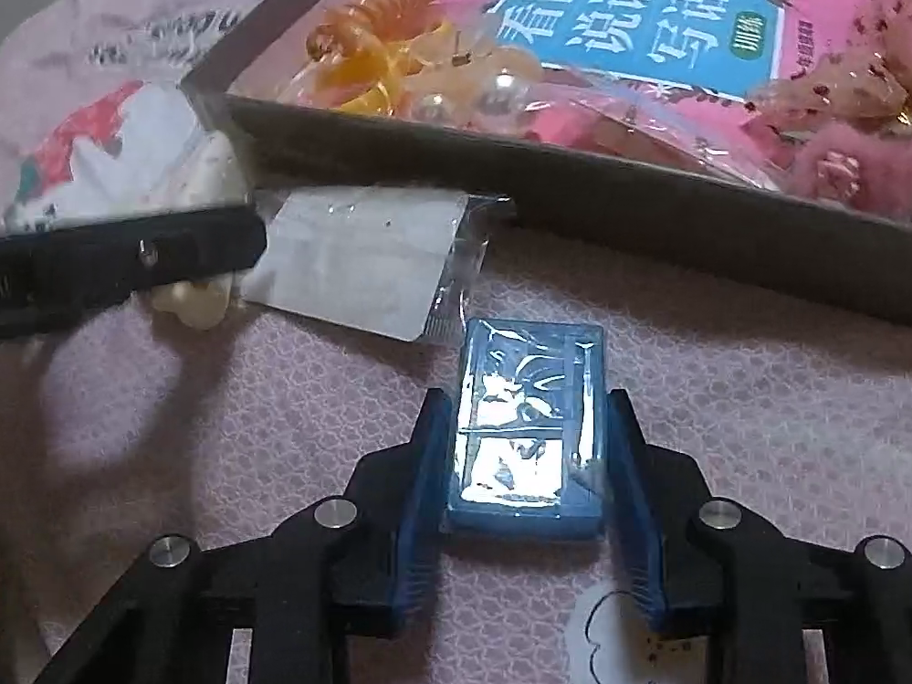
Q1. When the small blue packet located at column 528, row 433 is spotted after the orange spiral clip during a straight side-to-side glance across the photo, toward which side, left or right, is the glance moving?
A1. Right.

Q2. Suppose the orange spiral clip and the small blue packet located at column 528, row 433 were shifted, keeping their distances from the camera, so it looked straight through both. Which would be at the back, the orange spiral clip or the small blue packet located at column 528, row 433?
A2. The orange spiral clip.

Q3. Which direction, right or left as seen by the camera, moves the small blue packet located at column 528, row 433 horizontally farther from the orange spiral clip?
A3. Right.

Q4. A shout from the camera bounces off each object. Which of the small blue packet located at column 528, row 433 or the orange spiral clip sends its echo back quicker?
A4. The small blue packet.

